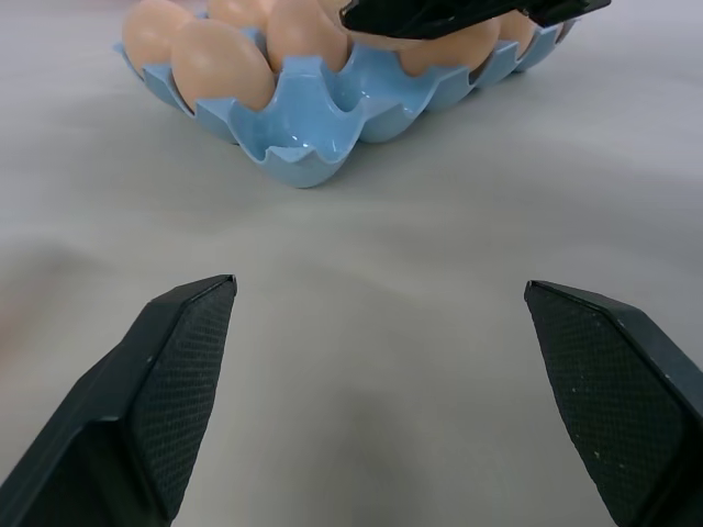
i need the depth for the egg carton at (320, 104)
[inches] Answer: Roughly 8.1 in.
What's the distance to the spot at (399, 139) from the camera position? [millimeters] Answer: The camera is 238 mm from the spot at (399, 139).
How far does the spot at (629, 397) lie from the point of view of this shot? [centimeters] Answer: 6.6 cm, roughly.
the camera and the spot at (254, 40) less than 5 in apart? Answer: no
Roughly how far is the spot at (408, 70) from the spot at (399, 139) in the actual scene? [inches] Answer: Best guess: 1.4 in.
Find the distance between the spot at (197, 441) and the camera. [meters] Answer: Its depth is about 0.078 m.
